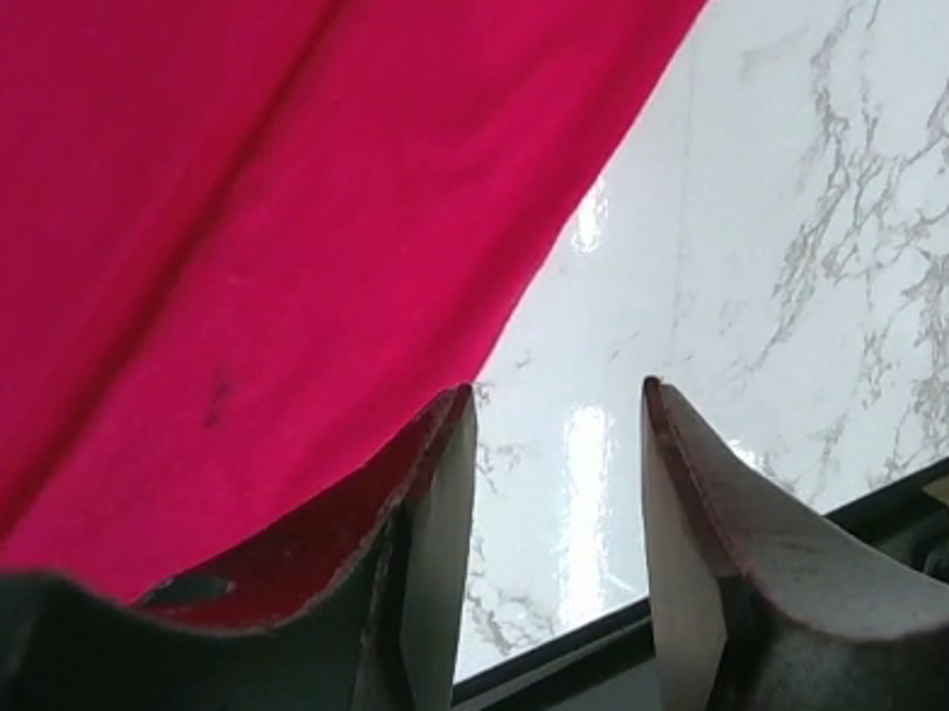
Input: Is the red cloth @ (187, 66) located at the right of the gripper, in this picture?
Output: no
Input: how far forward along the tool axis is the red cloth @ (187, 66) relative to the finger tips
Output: 9.9 centimeters from the fingertips.
